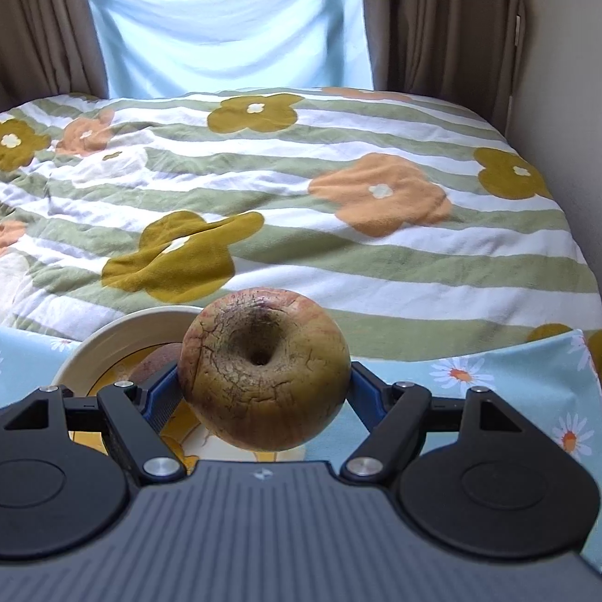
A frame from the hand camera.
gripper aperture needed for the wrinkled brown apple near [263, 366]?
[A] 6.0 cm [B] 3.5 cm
[A] 6.0 cm
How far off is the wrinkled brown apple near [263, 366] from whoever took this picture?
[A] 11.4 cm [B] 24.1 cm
[A] 11.4 cm
